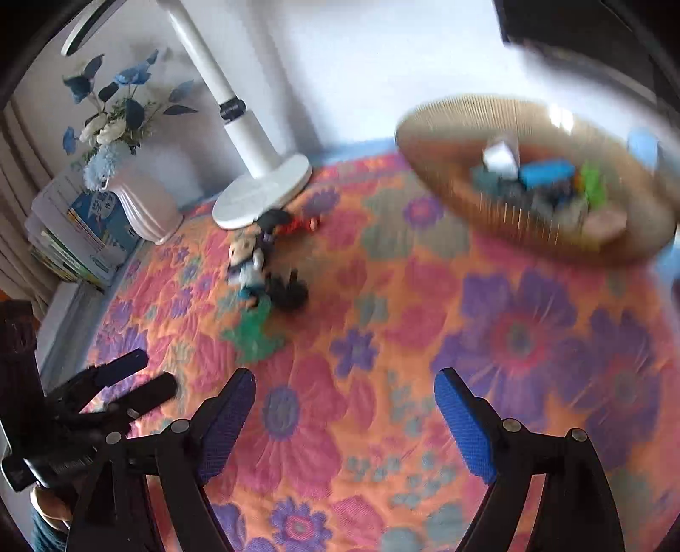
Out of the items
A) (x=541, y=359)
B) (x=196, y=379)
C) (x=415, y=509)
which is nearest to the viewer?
(x=415, y=509)

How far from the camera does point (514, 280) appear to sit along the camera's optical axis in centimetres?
15.6

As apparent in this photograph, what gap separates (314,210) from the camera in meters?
0.270

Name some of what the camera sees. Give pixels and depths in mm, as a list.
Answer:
- black toy (288, 292): 197 mm
- round woven basket (434, 140): 222 mm
- flat green toy (250, 333): 202 mm
- white vase (144, 208): 321 mm
- red toy (299, 224): 241 mm
- white fan stand (263, 191): 309 mm

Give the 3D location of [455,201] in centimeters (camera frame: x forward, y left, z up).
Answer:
(13.8, -6.7, 5.9)

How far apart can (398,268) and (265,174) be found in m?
0.262

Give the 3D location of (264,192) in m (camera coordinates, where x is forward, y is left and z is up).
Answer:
(0.307, 0.100, 0.140)

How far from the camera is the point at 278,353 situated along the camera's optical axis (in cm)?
18.4

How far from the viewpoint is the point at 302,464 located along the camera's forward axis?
0.439ft

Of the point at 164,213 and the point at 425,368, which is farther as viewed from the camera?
the point at 164,213

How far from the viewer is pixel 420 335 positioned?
15.9cm

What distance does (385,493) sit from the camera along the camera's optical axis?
11.2 cm

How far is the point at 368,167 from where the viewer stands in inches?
11.30

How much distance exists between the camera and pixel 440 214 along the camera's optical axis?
0.694ft

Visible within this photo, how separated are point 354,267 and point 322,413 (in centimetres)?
11.3

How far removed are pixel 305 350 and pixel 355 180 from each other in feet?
0.674

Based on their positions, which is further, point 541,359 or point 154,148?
point 154,148

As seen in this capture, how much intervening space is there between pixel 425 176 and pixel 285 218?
14.5 centimetres
